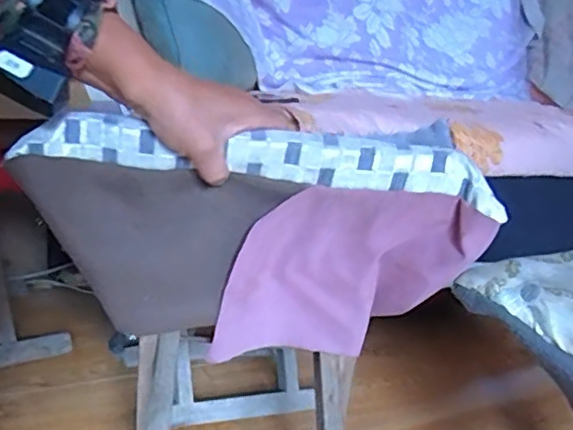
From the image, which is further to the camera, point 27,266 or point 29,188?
point 27,266

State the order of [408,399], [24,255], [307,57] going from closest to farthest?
[408,399] → [24,255] → [307,57]

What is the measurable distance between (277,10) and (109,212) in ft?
2.873

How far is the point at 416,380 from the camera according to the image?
0.963m

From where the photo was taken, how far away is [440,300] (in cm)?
132.4

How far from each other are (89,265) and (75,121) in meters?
0.115

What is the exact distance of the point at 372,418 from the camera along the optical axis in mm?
823

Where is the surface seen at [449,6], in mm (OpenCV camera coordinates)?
(412, -533, 1540)

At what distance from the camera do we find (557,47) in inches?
64.41

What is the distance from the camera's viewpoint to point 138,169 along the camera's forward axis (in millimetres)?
468

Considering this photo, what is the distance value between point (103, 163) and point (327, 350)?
26.1 centimetres

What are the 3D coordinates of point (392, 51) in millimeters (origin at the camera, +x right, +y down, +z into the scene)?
(240, -376, 1379)

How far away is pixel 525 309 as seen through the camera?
47.8cm

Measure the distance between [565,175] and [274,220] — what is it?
2.727 feet

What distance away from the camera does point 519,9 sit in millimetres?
1638

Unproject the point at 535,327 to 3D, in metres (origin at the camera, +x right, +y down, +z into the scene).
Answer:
(0.194, 0.089, 0.472)

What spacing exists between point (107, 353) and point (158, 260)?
0.457 metres

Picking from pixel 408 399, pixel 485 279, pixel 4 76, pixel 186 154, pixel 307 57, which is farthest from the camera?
pixel 307 57

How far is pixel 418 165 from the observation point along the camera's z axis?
0.491 metres

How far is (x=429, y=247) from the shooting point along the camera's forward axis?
51.3cm

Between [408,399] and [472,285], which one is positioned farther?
[408,399]

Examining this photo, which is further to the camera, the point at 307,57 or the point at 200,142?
the point at 307,57
